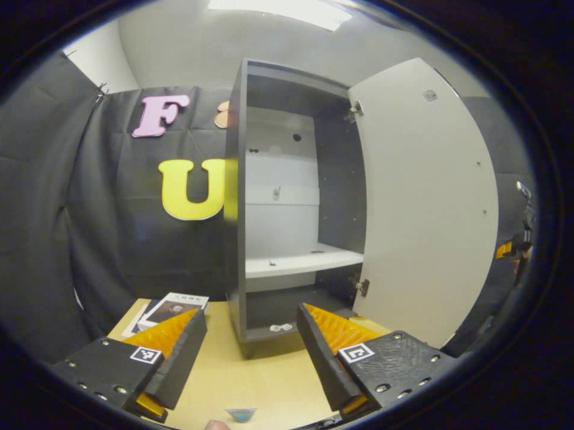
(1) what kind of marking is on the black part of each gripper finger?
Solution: each one has a small square black-and-white marker tag on it.
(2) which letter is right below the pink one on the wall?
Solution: the yellow letter u is below the pink one.
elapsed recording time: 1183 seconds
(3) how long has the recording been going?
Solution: it's been going for 1183 seconds.
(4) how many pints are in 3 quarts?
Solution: there are 6 pints in 3 quarts.
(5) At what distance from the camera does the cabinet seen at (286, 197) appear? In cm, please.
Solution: Somewhere near 73.1 cm.
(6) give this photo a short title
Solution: robot gripper facing an open cabinet
